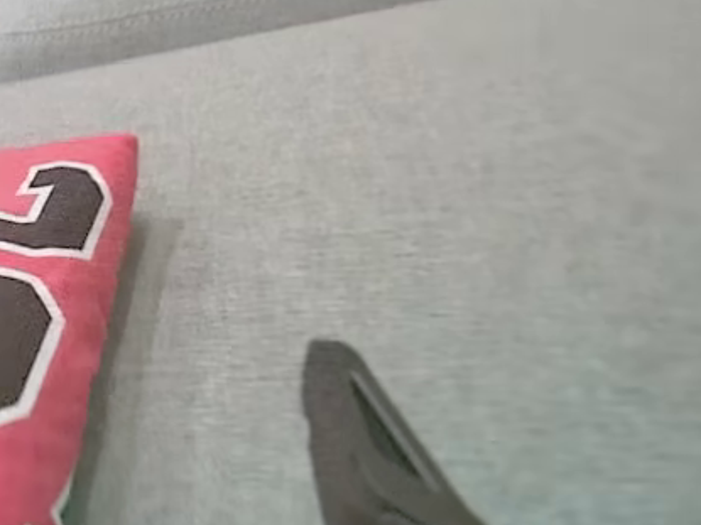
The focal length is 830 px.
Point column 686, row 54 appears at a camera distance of 265 mm.
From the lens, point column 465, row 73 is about 273 mm away.
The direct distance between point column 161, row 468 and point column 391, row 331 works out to 56 mm.
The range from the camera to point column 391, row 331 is 182 mm.
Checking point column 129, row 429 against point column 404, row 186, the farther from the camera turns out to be point column 404, row 186.
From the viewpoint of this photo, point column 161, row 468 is 158 mm away.
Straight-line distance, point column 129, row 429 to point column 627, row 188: 127 mm.
